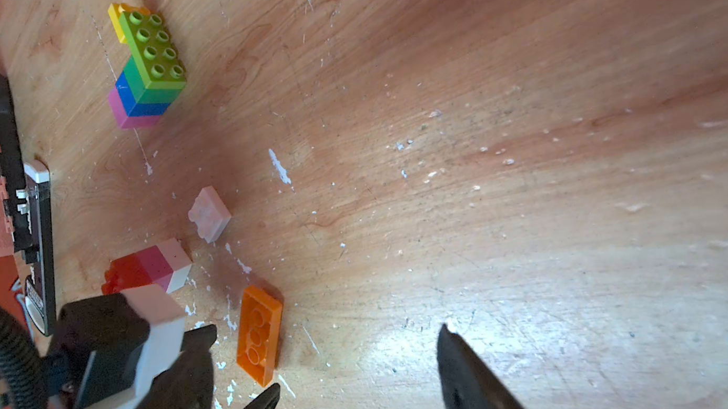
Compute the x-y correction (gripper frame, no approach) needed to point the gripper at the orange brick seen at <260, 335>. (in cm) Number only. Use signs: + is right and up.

(-5.0, -14.3)

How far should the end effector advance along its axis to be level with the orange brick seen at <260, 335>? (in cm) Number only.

11.6

